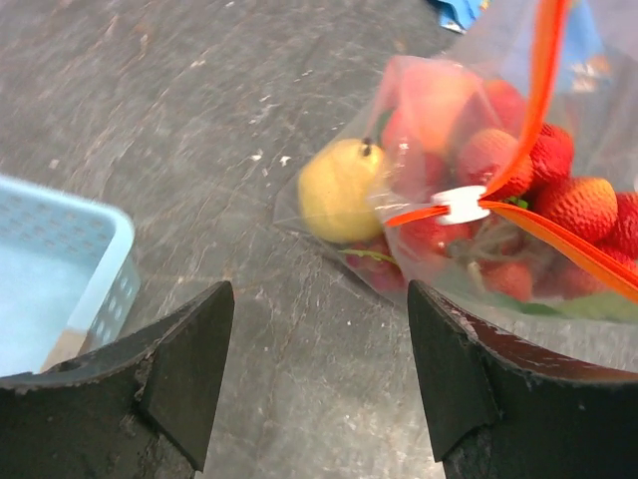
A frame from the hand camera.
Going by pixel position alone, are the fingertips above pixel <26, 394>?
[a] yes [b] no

a

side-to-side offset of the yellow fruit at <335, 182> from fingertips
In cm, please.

1 centimeter to the right

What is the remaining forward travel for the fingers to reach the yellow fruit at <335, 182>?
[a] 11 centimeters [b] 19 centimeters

a

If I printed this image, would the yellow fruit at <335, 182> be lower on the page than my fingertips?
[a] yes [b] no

b

